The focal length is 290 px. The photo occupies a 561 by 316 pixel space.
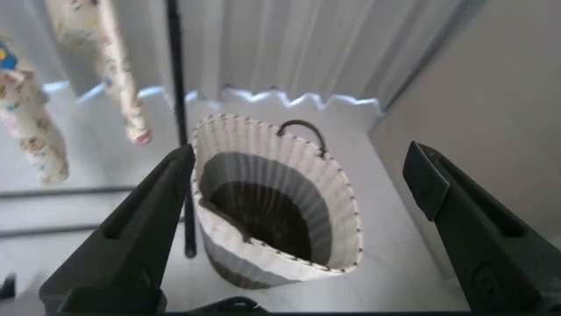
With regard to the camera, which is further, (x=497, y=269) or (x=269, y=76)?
(x=269, y=76)

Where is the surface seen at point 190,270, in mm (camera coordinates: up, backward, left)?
(-374, -926, 287)

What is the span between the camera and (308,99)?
5.062 feet

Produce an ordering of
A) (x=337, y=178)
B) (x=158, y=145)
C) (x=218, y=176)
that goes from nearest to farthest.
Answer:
(x=337, y=178) → (x=218, y=176) → (x=158, y=145)

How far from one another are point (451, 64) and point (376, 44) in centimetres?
38.8

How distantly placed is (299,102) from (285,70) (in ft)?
0.65

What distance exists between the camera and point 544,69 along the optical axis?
81.0 cm

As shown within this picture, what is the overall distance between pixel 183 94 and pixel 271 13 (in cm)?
68.4

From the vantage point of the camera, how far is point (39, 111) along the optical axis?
541 millimetres

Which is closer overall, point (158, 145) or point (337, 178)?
point (337, 178)

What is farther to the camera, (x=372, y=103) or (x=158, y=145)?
(x=372, y=103)

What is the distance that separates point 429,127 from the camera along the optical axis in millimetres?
1167

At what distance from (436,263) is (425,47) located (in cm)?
95.8

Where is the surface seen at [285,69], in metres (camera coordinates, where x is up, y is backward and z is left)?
(0.426, -1.386, -0.037)

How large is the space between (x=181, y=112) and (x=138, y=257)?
605 millimetres

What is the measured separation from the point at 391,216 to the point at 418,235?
0.440 ft

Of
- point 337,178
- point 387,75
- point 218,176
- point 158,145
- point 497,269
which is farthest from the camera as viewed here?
point 387,75

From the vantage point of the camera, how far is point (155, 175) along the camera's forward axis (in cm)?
16.5

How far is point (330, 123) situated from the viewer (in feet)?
4.85

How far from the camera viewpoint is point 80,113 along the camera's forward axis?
1176mm

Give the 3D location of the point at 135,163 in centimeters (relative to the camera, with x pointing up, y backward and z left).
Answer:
(-2.6, -110.8, 56.0)

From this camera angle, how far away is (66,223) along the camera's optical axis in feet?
3.04

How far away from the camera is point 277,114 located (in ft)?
4.70
